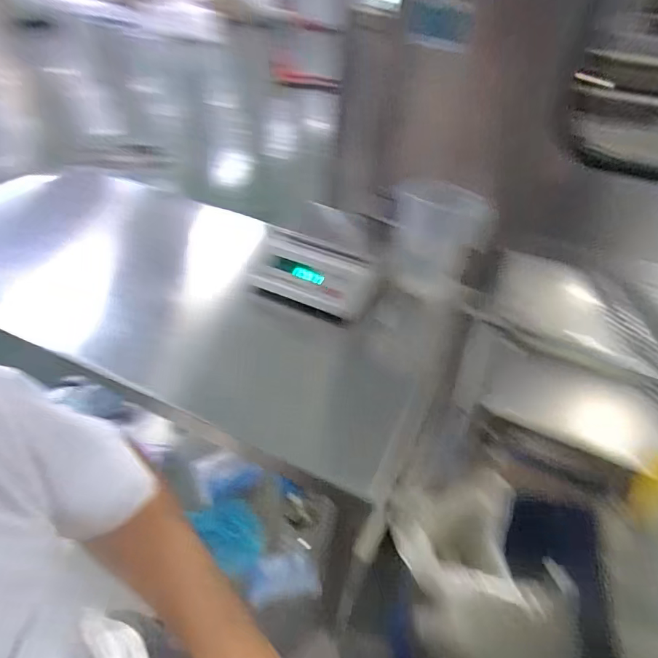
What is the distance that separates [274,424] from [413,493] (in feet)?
1.046

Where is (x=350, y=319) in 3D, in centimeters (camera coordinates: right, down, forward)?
(3.3, -1.4, 69.8)

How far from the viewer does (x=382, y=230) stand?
0.861 m

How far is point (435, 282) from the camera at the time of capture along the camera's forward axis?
841 millimetres

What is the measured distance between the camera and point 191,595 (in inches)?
13.41

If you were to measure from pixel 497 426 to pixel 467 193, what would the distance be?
0.378 m

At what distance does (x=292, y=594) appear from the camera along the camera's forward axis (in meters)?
0.904

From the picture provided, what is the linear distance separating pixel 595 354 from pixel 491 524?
391 millimetres

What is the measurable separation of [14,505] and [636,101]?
6.556 ft

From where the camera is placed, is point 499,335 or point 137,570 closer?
point 137,570

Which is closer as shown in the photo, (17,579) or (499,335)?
(17,579)

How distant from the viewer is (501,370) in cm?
80.1

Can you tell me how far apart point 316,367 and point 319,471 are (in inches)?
9.20

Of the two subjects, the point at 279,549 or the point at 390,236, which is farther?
the point at 279,549

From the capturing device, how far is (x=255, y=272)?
29.06 inches

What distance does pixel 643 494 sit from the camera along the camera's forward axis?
54.5 cm

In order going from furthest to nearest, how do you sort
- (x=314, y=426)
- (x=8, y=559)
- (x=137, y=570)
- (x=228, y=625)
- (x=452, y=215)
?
(x=314, y=426)
(x=452, y=215)
(x=137, y=570)
(x=228, y=625)
(x=8, y=559)

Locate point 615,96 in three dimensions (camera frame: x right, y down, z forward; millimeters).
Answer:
(985, -800, 1531)

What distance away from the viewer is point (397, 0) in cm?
148.4

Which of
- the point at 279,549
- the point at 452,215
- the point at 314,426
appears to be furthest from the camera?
the point at 279,549

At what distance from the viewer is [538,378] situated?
0.786m

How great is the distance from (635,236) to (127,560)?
0.819 meters

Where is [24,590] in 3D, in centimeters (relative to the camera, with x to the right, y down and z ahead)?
(-16.0, 13.7, 23.8)
